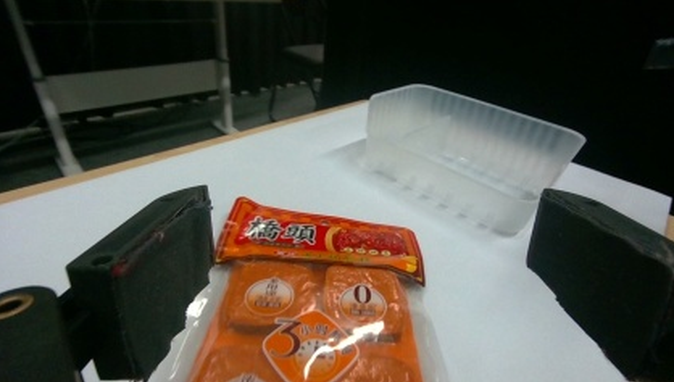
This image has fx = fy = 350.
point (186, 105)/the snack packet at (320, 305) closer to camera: the snack packet at (320, 305)
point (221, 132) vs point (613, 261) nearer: point (613, 261)
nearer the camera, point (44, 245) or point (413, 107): point (44, 245)
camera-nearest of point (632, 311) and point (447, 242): point (632, 311)
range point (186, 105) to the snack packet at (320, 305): 230.8 centimeters
